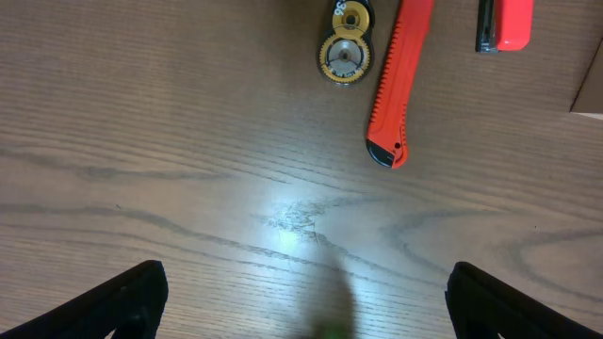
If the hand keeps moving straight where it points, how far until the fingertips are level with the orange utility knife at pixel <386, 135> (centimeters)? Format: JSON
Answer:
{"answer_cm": 17}
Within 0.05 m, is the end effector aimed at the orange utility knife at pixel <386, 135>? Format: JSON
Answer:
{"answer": false}
